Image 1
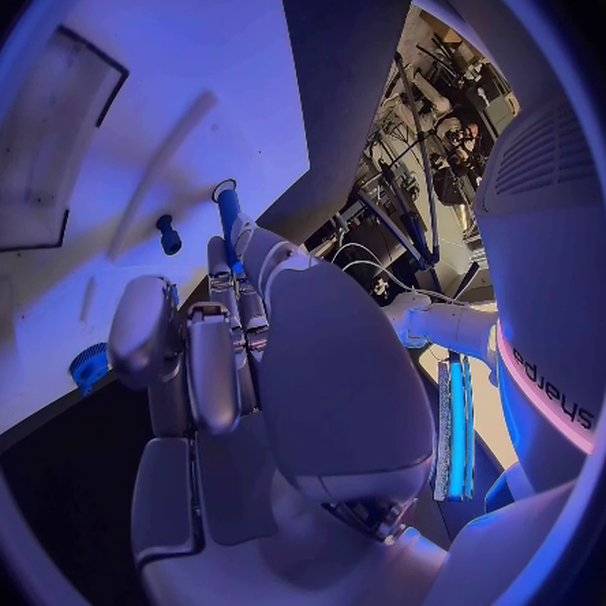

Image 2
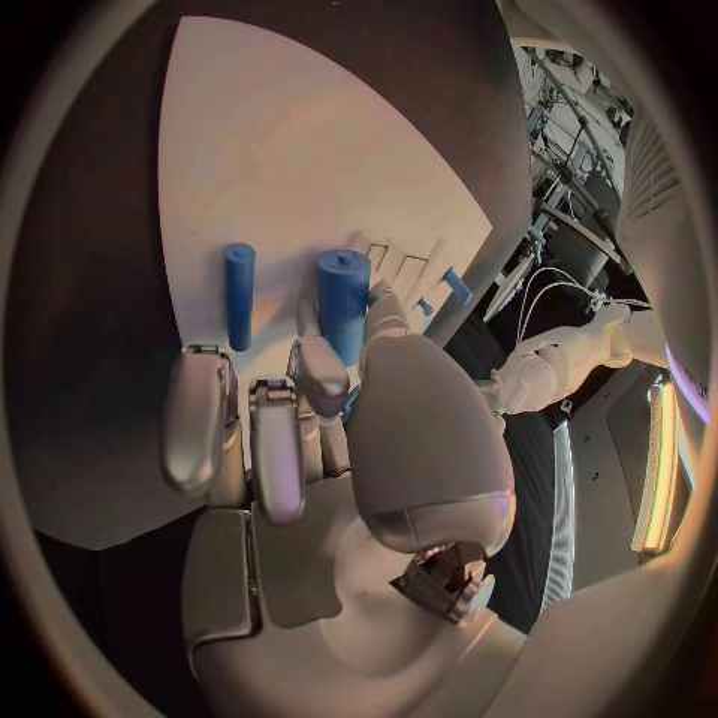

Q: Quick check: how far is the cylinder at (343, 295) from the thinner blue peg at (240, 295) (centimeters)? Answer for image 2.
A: 5.4cm.
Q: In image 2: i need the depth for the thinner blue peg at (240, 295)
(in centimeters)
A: 8.1cm.
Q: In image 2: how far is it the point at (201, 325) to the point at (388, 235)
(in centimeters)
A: 13.5cm.
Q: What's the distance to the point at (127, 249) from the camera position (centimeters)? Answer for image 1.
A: 8.9cm.
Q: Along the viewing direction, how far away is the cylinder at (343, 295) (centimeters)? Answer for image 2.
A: 10.9cm.
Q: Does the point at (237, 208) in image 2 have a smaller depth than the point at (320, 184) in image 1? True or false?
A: True.
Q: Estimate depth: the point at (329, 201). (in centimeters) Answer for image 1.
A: 43.2cm.
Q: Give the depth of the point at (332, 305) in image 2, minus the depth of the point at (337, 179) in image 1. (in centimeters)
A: -22.3cm.
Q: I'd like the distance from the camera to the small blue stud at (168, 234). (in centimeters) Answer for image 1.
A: 9.8cm.
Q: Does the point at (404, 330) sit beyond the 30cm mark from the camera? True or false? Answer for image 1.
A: True.
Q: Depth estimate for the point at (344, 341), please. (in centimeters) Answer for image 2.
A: 12.7cm.
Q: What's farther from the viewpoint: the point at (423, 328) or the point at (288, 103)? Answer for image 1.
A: The point at (423, 328).
